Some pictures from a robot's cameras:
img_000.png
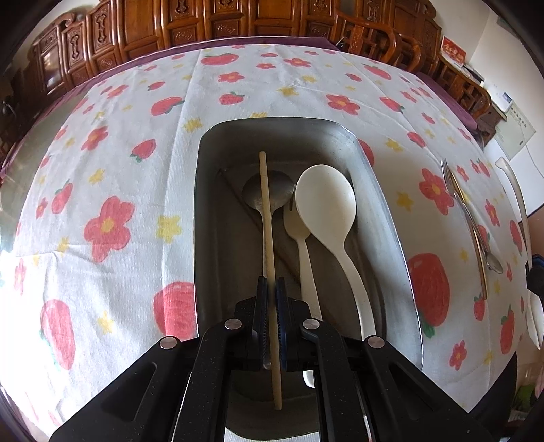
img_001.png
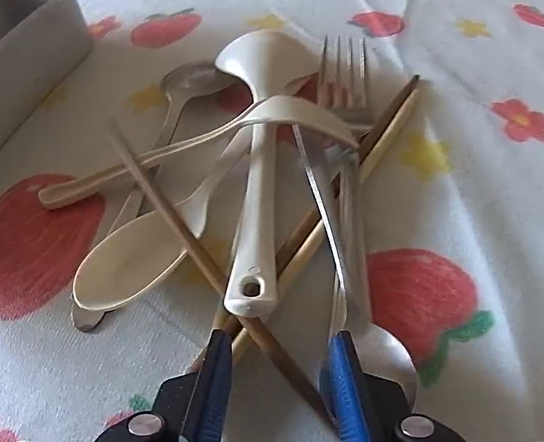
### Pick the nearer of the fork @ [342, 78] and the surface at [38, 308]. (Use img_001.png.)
The surface at [38, 308]

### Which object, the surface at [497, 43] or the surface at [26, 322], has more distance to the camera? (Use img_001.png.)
The surface at [497, 43]

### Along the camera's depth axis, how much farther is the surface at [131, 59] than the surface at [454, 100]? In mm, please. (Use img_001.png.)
49 millimetres

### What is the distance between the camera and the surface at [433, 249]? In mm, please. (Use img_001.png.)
154 millimetres

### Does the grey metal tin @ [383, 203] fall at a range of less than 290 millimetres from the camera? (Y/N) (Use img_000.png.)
Y

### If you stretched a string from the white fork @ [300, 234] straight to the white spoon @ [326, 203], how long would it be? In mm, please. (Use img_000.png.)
31 millimetres

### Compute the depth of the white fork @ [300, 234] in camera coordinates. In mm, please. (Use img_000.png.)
158 millimetres

